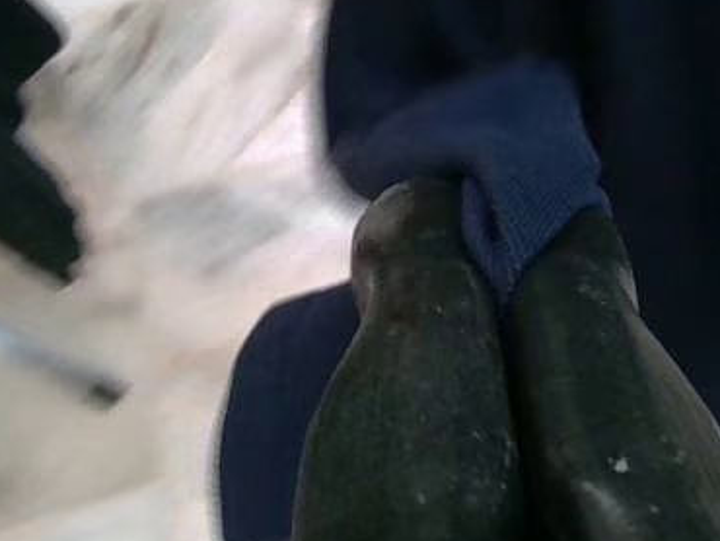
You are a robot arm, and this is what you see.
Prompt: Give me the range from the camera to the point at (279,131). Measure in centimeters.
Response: 100.0 cm

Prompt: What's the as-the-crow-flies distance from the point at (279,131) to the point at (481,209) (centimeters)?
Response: 94.7 cm

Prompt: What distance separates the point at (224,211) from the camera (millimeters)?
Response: 977 mm

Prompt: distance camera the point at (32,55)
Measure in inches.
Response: 36.8 in

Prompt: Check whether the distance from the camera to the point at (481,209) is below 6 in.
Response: yes

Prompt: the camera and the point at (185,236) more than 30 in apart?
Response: yes

